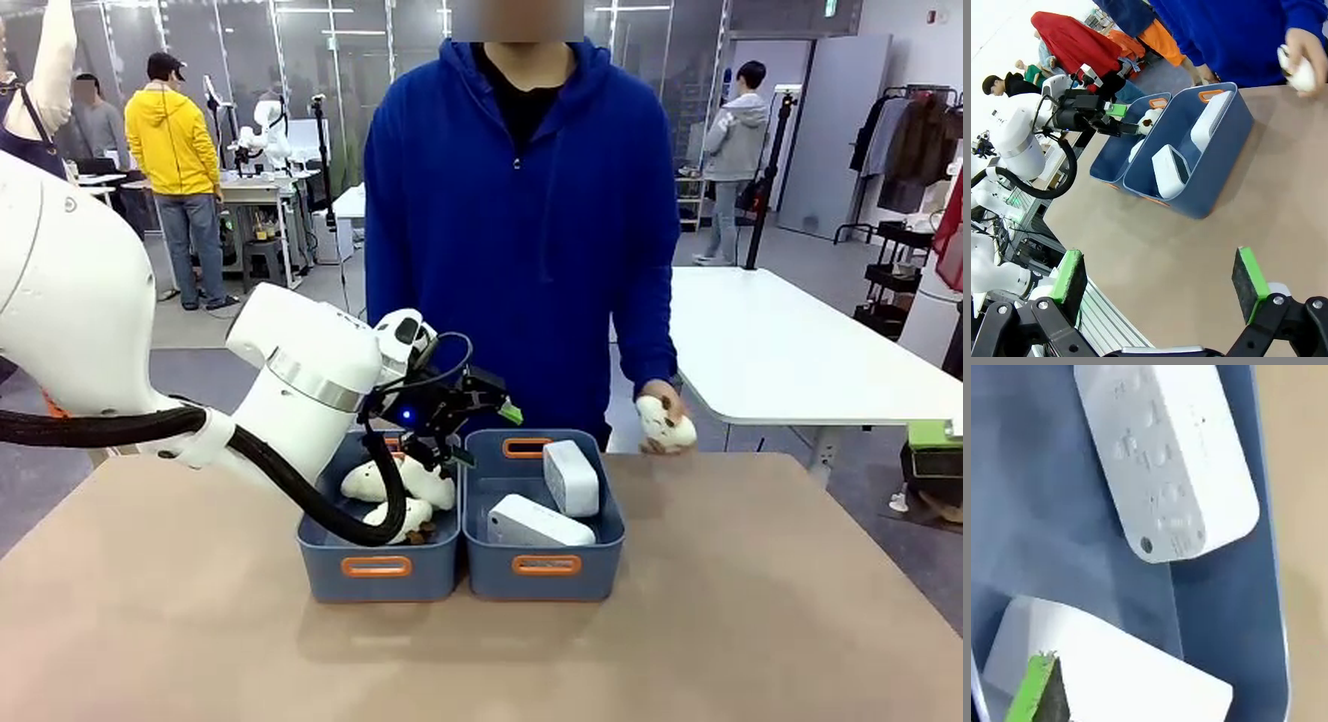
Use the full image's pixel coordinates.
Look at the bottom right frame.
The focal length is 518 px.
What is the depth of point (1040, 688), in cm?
12.2
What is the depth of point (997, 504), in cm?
26.4
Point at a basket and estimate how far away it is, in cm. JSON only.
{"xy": [1027, 534], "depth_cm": 27.8}
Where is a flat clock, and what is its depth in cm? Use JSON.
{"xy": [1111, 681], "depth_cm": 22.5}
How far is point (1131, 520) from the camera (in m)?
0.307
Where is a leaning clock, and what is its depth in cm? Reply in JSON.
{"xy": [1162, 435], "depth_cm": 26.6}
